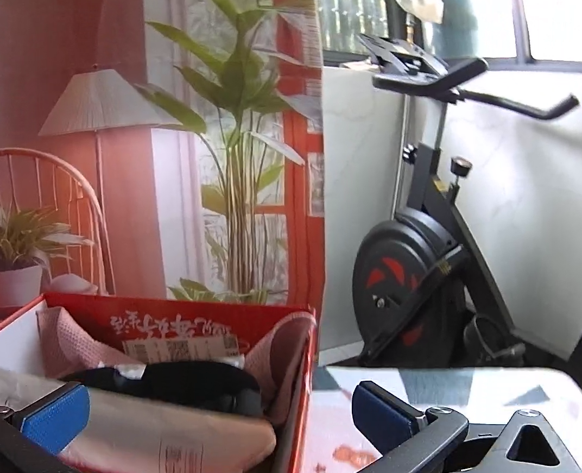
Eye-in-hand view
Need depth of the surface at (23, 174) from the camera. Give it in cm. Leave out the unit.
66.5
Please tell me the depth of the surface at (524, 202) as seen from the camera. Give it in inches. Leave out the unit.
39.5
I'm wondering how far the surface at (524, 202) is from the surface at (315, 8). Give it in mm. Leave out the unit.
733
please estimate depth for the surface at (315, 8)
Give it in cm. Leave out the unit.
83.8
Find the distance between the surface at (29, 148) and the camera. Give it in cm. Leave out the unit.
65.9
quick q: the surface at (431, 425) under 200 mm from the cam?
Yes
